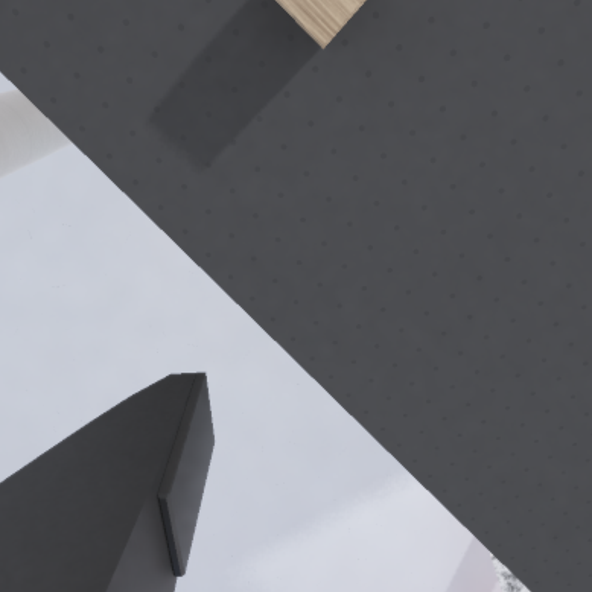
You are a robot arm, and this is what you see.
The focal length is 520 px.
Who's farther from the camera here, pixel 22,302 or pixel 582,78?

Pixel 22,302, it's more distant.

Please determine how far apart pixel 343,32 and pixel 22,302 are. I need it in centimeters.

approx 121.9 cm

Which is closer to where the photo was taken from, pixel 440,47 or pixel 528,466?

Pixel 440,47 is closest.

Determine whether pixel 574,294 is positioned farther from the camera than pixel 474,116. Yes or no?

yes

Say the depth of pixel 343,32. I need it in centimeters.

15.1 cm or so.

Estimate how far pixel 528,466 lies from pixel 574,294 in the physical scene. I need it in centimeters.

Roughly 8.6 cm in a straight line.

